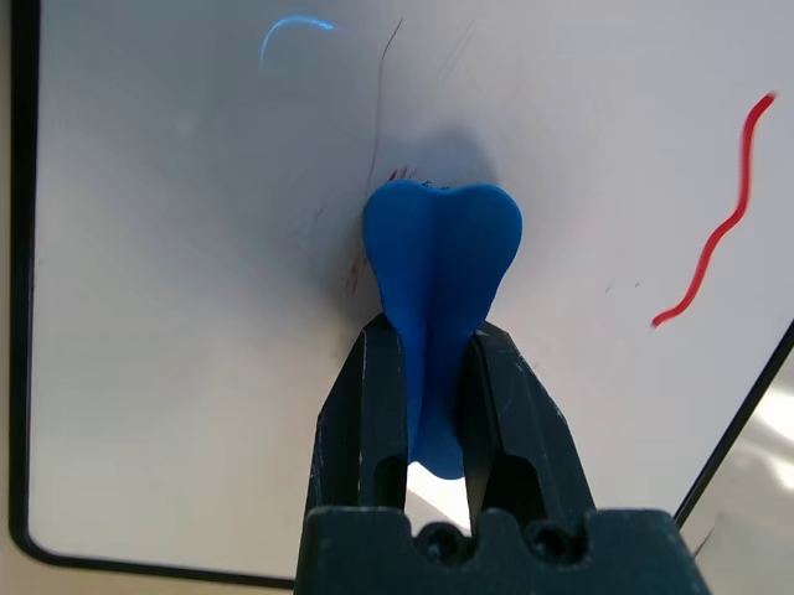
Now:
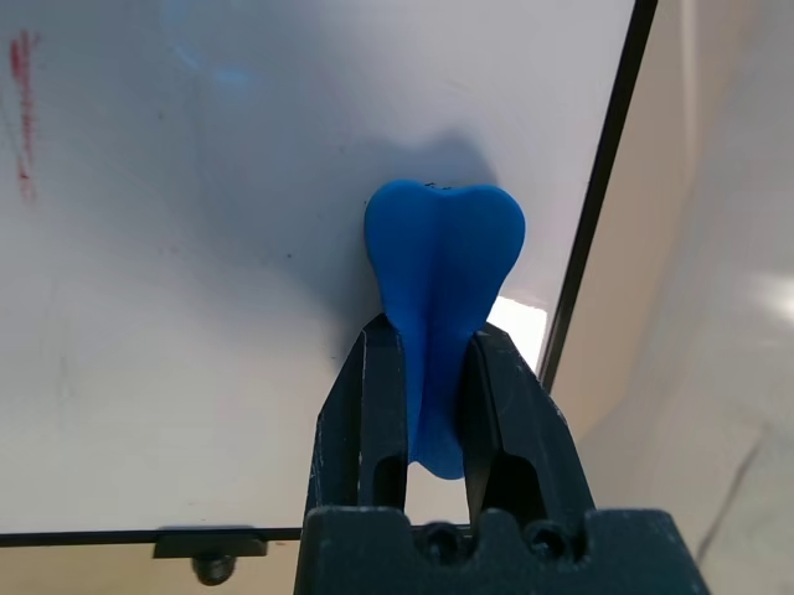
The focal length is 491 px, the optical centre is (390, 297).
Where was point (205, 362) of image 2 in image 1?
hidden
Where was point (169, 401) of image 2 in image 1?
hidden
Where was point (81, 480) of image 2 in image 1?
[238, 553]
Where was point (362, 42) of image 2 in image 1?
[605, 250]
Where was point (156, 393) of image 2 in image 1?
hidden
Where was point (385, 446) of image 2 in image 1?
on the gripper
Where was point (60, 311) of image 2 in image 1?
[289, 412]
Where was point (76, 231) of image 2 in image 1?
[331, 352]
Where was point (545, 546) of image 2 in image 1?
on the gripper
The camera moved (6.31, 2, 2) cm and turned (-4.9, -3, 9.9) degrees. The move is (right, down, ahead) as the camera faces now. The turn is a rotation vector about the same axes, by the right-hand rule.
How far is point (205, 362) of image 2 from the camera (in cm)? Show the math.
In image 1: hidden, so can't triangulate
Depth by eye ≈ 12.6 cm
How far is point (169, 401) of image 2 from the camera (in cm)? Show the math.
In image 1: hidden, so can't triangulate
Depth by eye ≈ 13.0 cm
